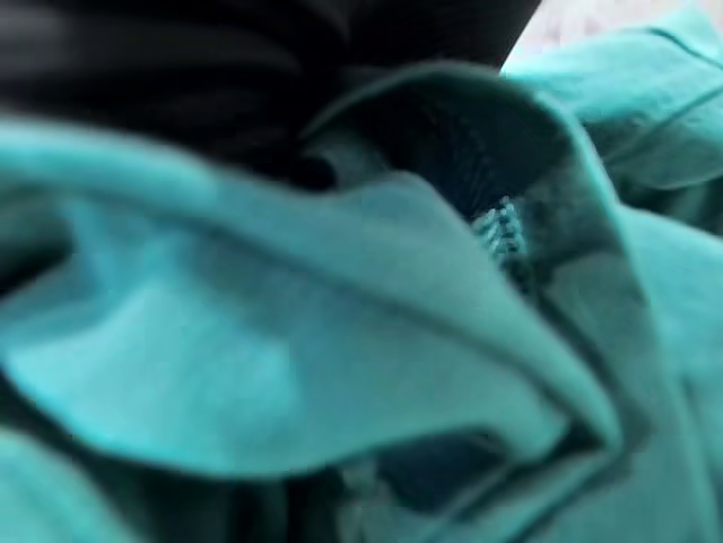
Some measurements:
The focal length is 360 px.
what depth is the spot at (353, 523) at
Answer:
7.4cm
Let me know the depth of the spot at (167, 163).
Answer:
6.1cm
In this image, is the spot at (315, 451) over 2.7cm away from the camera? True or false?
Answer:
True
In this picture, how far from the camera is the spot at (48, 430)?
Answer:
6.3cm
What distance separates the spot at (421, 354) from the camera?
Answer:
6.8cm
How far into the scene is the spot at (171, 157), counting from the camera?
Answer:
6.2cm
what depth is the spot at (707, 347) at
Answer:
6.4cm
